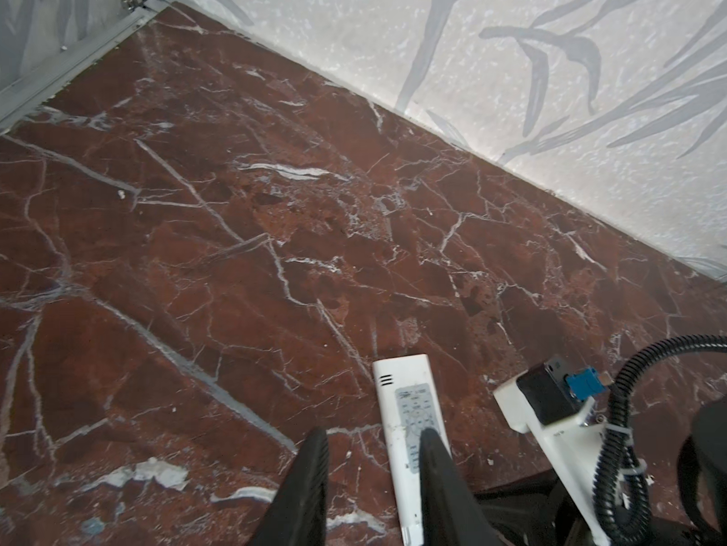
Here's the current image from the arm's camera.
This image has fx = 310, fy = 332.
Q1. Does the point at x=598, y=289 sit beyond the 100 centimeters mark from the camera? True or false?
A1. False.

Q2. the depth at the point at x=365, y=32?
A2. Around 43.6 centimeters.

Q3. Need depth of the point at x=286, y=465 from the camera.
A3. Around 23.1 centimeters.

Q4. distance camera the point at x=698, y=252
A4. Around 61.3 centimeters.

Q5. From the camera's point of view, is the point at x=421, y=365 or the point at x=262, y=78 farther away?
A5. The point at x=262, y=78.

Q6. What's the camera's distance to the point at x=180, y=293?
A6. Around 26.0 centimeters.

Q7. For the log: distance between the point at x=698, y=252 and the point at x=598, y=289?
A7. Around 39.0 centimeters.

